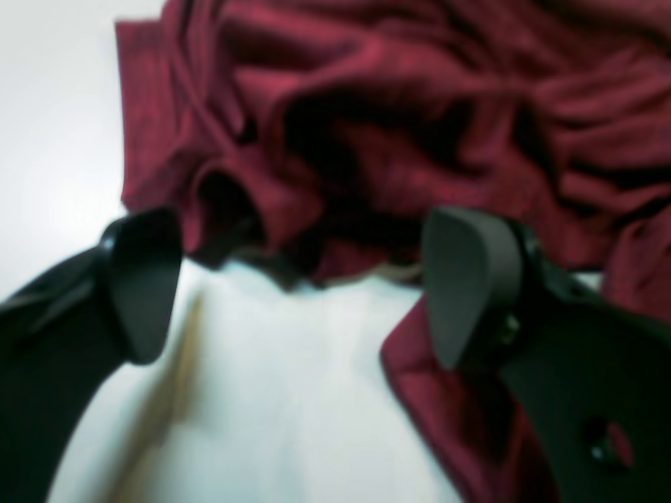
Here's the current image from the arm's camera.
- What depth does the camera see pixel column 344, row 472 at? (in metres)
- 0.113 meters
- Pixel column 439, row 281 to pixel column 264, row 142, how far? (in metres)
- 0.062 meters
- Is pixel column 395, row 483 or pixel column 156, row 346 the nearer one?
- Pixel column 156, row 346
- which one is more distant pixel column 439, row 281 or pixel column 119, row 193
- Pixel column 119, row 193
